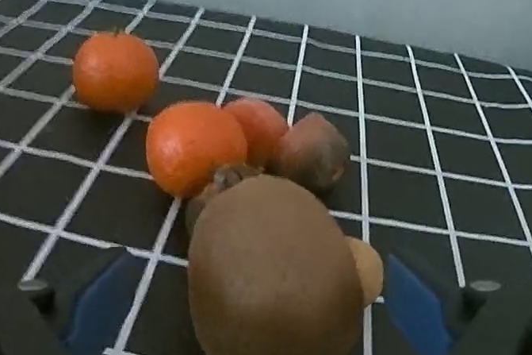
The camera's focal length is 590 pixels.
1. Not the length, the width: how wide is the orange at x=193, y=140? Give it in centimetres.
about 3.8 centimetres
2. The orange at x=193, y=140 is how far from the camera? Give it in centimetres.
about 21.6 centimetres
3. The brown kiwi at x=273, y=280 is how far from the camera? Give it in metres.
about 0.145 metres
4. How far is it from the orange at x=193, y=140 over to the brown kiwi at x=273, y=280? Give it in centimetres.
about 8.3 centimetres
